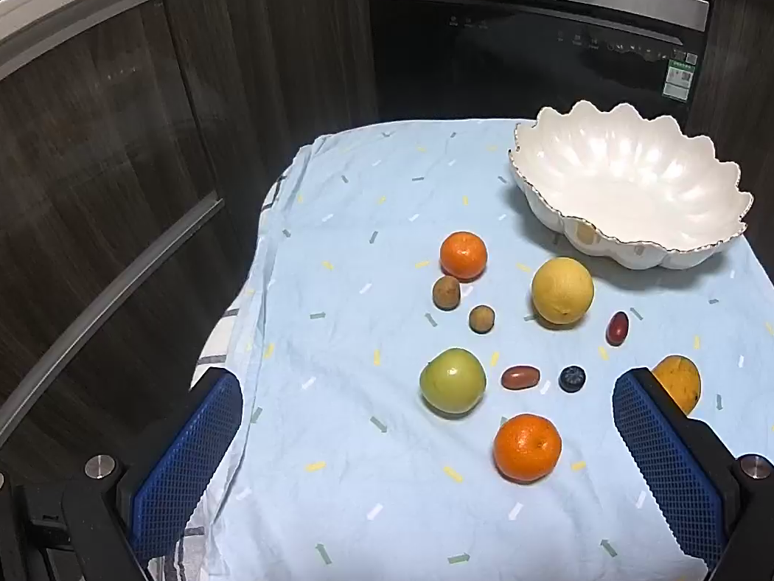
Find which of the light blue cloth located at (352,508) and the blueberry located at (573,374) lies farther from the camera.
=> The blueberry.
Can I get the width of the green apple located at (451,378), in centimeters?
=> 4.6 centimeters.
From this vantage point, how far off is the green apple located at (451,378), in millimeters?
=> 304 millimeters.
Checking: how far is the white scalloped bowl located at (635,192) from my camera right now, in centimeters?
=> 51.3 centimeters.
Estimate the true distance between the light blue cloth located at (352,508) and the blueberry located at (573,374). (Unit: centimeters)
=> 19.5 centimeters.
